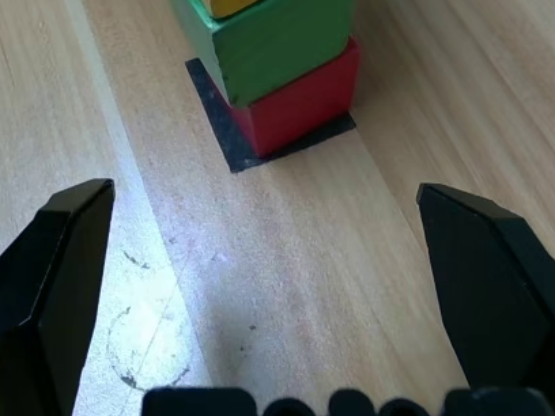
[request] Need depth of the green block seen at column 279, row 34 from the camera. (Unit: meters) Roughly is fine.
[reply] approximately 0.14 m
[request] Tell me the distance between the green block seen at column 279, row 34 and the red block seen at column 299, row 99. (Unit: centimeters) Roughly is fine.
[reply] approximately 4 cm
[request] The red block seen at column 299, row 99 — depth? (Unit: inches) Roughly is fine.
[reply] approximately 7 in
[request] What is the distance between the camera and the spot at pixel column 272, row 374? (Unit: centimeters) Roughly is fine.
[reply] approximately 17 cm
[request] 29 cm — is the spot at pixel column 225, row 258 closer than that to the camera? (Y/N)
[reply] Y
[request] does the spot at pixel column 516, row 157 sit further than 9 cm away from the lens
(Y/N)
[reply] Y
